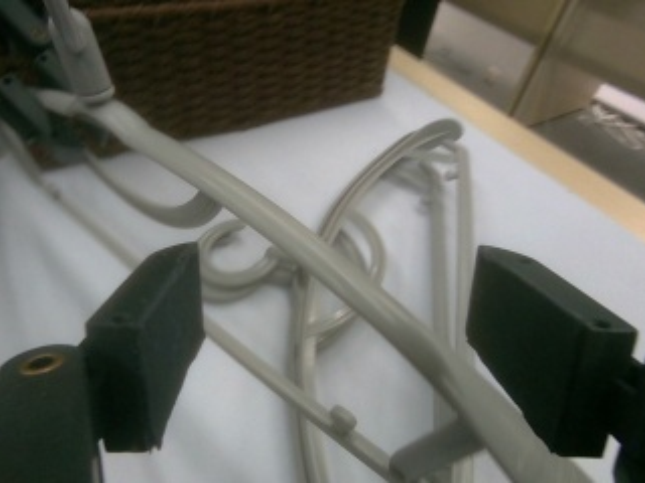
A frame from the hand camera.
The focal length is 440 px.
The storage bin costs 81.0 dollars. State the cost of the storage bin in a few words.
81.0 dollars
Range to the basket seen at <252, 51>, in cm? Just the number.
39.2
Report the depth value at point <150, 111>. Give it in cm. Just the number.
37.3
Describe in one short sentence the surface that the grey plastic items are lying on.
They are lying on a flat white surface.
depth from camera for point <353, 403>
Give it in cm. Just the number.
25.8
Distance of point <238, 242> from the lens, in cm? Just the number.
33.3
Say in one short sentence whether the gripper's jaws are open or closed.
The gripper's jaws are open.
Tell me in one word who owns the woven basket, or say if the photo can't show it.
Unknown
